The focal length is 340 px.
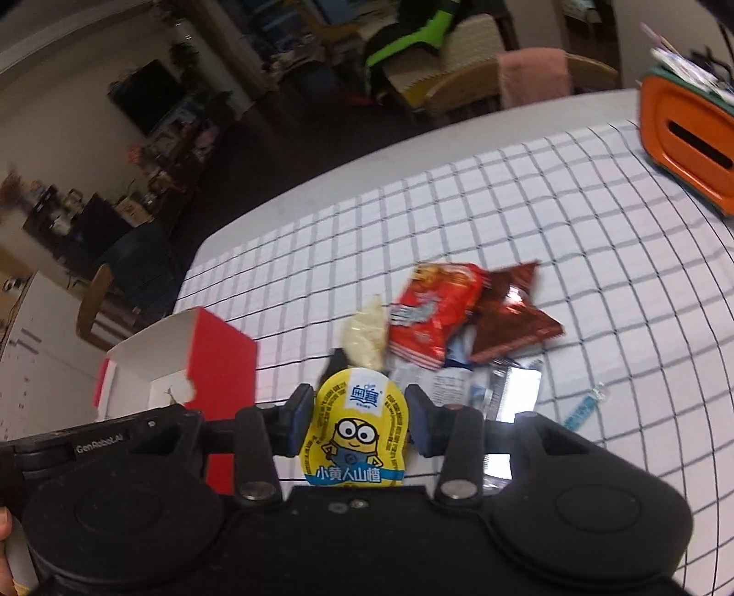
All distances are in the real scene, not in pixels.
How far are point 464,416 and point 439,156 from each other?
481 millimetres

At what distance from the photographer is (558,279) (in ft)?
0.999

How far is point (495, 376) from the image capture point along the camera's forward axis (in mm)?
275

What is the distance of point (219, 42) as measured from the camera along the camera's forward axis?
309.5cm

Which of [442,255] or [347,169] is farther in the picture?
[347,169]

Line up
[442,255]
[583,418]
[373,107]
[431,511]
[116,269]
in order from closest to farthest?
[431,511]
[583,418]
[442,255]
[116,269]
[373,107]

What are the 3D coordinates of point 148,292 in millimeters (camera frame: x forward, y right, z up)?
(1144, -819, 80)

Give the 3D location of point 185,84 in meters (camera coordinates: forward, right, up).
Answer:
(3.081, -2.131, 2.794)

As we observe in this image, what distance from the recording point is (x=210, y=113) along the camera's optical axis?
3.223 metres

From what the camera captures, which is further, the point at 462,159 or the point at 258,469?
the point at 462,159

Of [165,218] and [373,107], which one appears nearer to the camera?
[373,107]

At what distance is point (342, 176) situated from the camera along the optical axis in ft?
1.846

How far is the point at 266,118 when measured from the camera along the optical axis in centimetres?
313.6

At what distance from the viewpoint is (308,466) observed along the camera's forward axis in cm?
13.8

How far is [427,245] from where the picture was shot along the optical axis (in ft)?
1.321

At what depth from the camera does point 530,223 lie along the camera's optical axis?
35.0 cm

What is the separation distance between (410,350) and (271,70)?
3.414 metres

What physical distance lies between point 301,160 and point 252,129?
149.9 cm

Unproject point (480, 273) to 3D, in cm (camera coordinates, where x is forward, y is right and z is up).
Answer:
(29.5, 10.9, 3.6)

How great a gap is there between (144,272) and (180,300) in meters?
0.694

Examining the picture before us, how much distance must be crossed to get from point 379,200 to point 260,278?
8.60 inches

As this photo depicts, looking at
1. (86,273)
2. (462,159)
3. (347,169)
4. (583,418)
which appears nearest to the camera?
(583,418)

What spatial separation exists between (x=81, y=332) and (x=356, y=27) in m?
4.104
